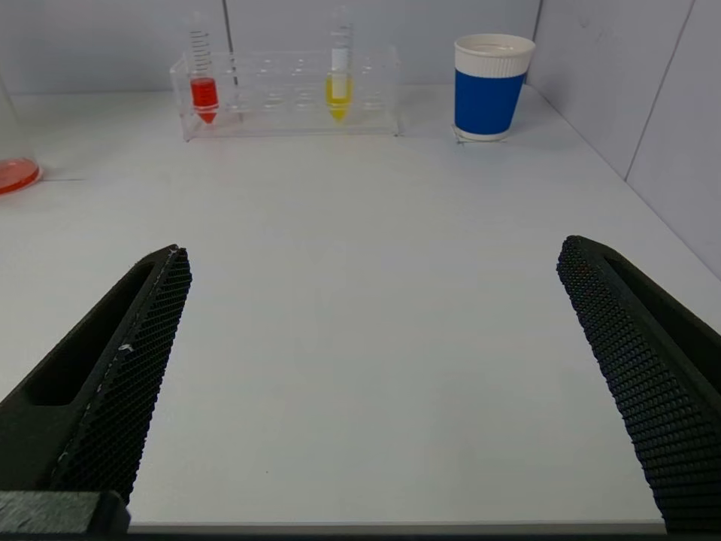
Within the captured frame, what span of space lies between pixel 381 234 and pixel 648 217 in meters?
0.218

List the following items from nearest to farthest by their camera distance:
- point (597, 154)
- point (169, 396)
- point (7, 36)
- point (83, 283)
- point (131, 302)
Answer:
1. point (131, 302)
2. point (169, 396)
3. point (83, 283)
4. point (597, 154)
5. point (7, 36)

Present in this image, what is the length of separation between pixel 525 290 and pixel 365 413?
0.148 m

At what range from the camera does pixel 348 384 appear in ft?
0.884

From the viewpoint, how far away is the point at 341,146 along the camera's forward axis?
51.6 cm

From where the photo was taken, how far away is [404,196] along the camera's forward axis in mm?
433

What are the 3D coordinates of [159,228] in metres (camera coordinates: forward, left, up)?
(0.392, 0.165, 0.034)

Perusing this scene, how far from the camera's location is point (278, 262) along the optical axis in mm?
358

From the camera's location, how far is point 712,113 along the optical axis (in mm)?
349

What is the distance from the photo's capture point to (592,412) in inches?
10.10

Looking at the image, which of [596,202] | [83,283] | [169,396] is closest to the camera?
[169,396]

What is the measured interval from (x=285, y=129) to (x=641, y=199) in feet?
1.176

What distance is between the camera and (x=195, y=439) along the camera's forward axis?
0.788 ft

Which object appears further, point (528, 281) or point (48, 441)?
point (528, 281)

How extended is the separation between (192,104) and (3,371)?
1.167 ft

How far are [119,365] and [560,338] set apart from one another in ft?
0.888

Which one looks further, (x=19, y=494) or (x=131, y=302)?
(x=131, y=302)

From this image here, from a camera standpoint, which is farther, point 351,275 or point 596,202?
point 596,202

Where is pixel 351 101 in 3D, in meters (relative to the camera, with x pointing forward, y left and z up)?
(0.534, 0.011, 0.183)

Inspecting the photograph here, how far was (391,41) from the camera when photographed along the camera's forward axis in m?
0.647

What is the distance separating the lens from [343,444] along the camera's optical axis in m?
0.239

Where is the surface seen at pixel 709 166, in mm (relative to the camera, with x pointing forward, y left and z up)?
(352, -243, 72)

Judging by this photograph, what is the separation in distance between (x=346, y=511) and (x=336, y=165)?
34.0cm
